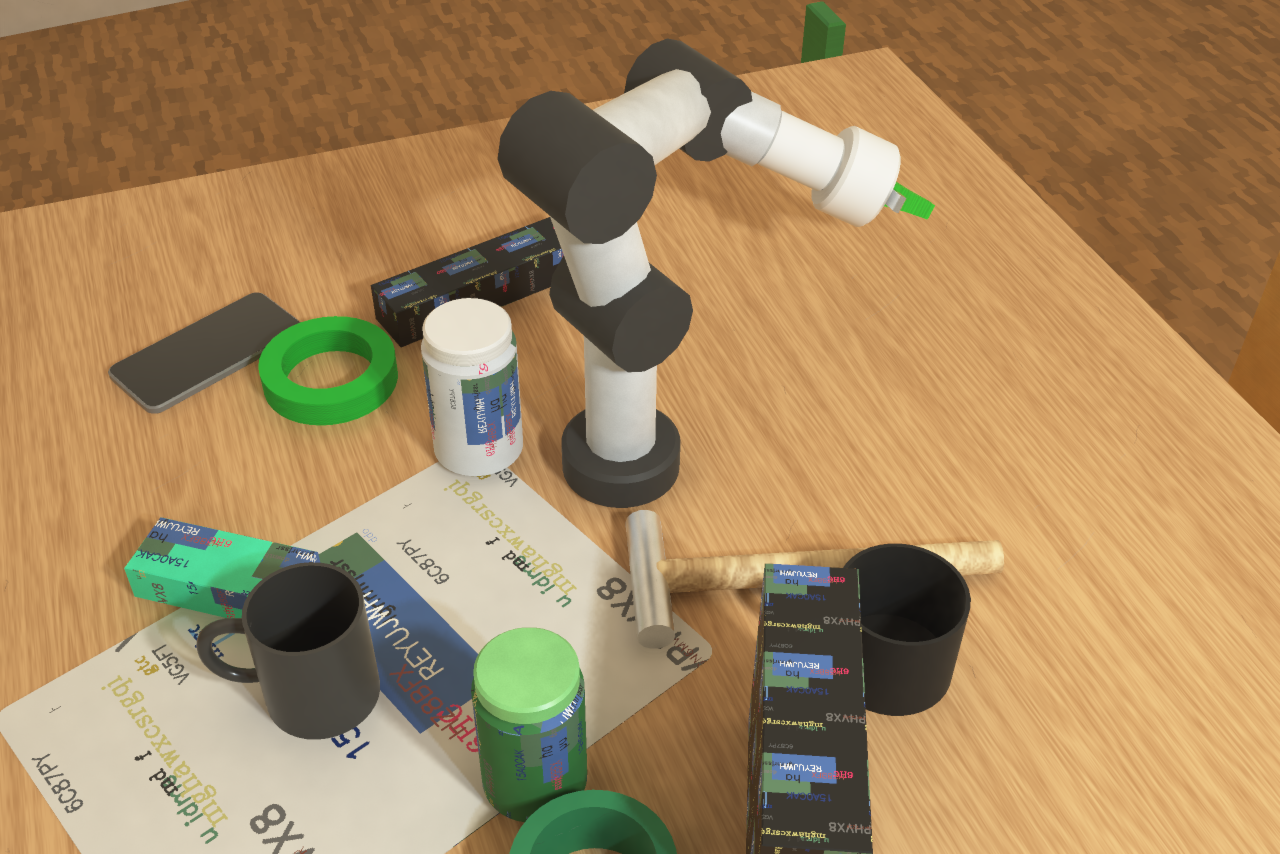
Depth of the box at x=205, y=566 from the viewer? Answer in millimeters. Reply in plain English.
=> The depth is 1014 mm.
The phone at x=201, y=353 is how far from the camera? Answer in millimeters. Reply in plain English.
=> 1223 mm.
What is the distance between the mug at x=300, y=622 and the jar at x=472, y=386, measured point to point? Answer in millimeters. Reply in plain English.
=> I'd say 213 mm.
What's the depth of the jar at x=472, y=386 in this frame? Answer in millimeters. Reply in plain English.
=> Close to 1055 mm.
What's nearer the camera in this picture, the spot at x=642, y=437 or the spot at x=899, y=345? Reply in plain English.
=> The spot at x=642, y=437, by the look of it.
